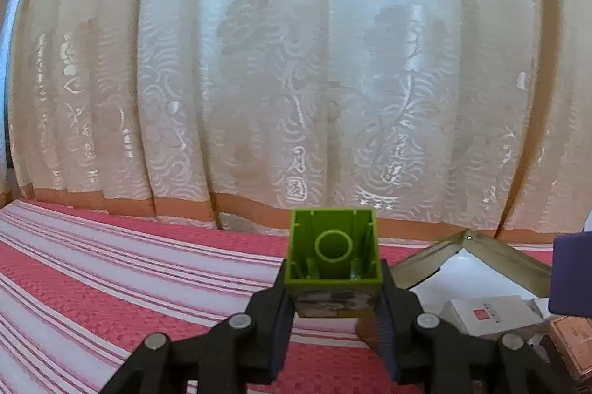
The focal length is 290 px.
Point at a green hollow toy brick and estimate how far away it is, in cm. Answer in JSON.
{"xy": [332, 271], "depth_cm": 9.6}
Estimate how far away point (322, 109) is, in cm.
31.0
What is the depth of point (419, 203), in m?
0.365
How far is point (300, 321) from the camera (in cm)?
23.4
